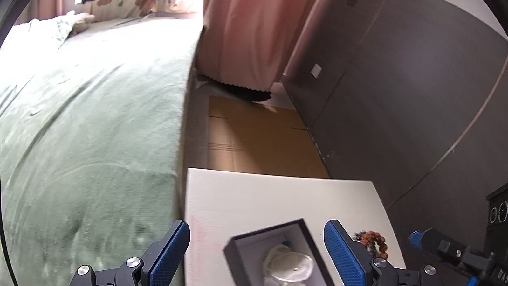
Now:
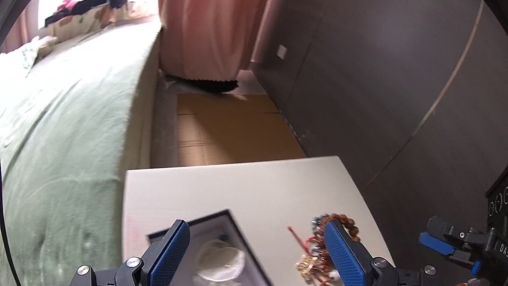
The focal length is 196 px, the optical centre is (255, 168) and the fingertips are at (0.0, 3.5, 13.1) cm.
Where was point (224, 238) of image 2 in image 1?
[287, 244]
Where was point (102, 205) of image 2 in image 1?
[159, 199]
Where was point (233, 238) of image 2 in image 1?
[300, 244]
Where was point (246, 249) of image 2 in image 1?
[313, 254]
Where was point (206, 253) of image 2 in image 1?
[273, 257]
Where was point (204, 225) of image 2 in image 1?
[275, 231]
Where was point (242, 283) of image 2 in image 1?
[306, 284]
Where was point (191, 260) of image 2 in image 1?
[259, 262]
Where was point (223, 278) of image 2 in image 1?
[295, 279]
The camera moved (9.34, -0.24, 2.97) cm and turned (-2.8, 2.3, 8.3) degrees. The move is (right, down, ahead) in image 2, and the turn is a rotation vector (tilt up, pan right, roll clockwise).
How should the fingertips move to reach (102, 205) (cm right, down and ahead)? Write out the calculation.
Same point in image 1: (159, 199)
Lens distortion: too large to triangulate
Depth ≈ 23.4 cm
Right of the camera ≈ -24.1 cm
Down from the camera ≈ 5.8 cm
Offset = (right, down, depth) − fingertips = (-24.1, 5.8, 23.4) − (0.0, 3.5, 13.1) = (-24.1, 2.3, 10.3) cm
Would the fingertips close on that exact spot? no
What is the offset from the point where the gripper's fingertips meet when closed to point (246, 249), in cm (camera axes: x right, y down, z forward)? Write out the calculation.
Same point in image 1: (313, 254)
Lens distortion: too large to triangulate
Depth ≈ 21.3 cm
Right of the camera ≈ -1.1 cm
Down from the camera ≈ 9.3 cm
Offset = (right, down, depth) − fingertips = (-1.1, 9.3, 21.3) − (0.0, 3.5, 13.1) = (-1.1, 5.8, 8.2) cm
Would the fingertips close on that exact spot? no
